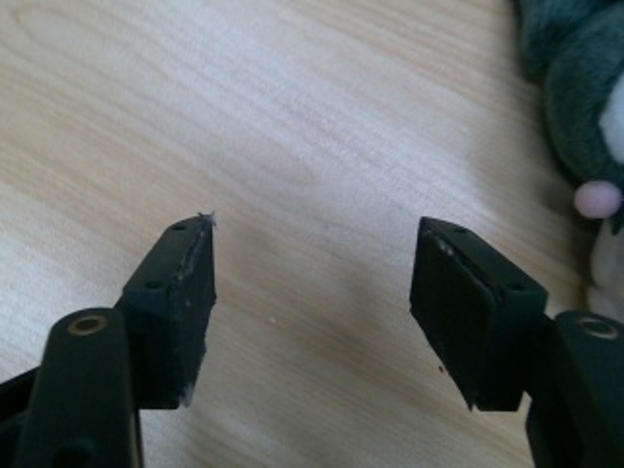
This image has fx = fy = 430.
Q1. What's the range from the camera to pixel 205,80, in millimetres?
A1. 126 mm from the camera.

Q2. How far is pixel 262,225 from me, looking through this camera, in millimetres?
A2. It's roughly 121 mm from the lens.

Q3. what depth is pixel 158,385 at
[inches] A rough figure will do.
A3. Somewhere near 3 in.

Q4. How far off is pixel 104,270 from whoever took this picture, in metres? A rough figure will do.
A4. It's 0.11 m away.

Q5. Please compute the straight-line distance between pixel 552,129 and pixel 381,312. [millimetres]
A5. Roughly 70 mm.

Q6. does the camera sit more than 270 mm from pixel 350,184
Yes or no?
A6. no

